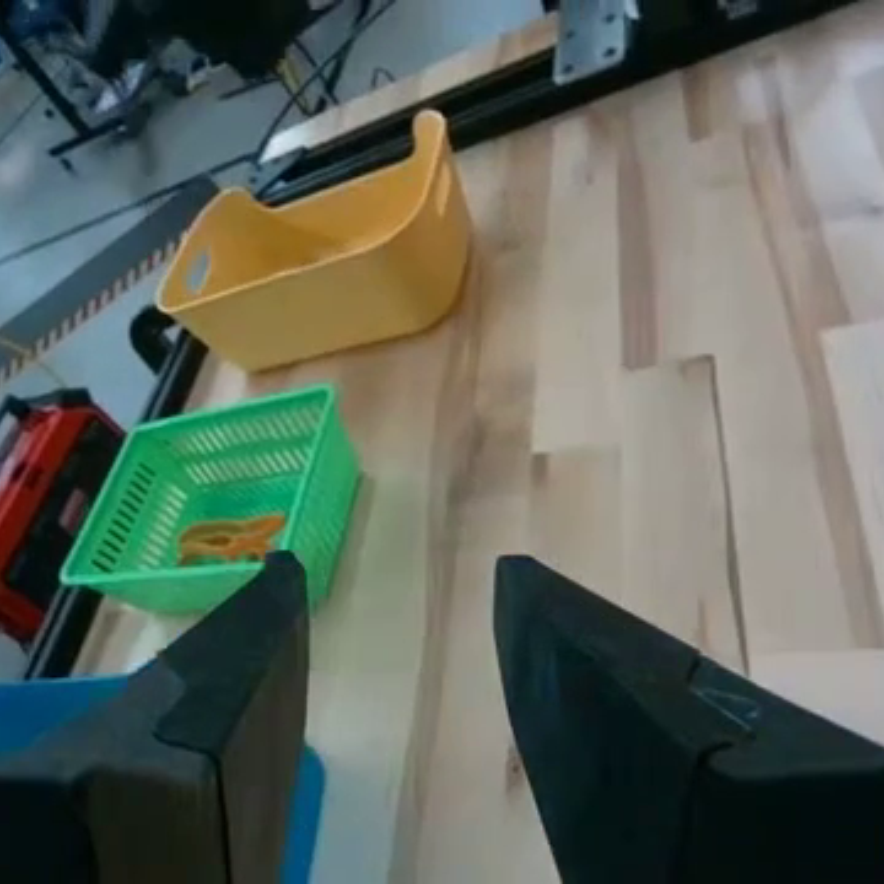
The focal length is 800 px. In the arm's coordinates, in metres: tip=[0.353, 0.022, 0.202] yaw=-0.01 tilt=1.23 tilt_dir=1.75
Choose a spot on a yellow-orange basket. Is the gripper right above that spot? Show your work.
Yellow-orange basket: pixel (310, 278)
Going straight down, the gripper lands: below the picture
Error right in the picture: about -0.091 m
Error up in the picture: about 0.346 m
Picture right, in the arm's axes = (cos(yaw), sin(yaw)) = (cos(-0.01), sin(-0.01)) = (1.000, -0.010)
Picture up, in the arm's axes = (-sin(yaw), cos(yaw)) = (0.010, 1.000)
Move = error right * picture right + error up * picture up = -0.091 * (1.000, -0.010) + 0.346 * (0.010, 1.000) = (-0.088, 0.347) m
New position = tip + move = (0.353, 0.022) + (-0.088, 0.347) = (0.265, 0.369) m
Length of the move = sqrt((-0.088)^2 + 0.347^2) = 0.358 m
Lined up (within 0.02 m)? 0.358 >= 0.02, so no
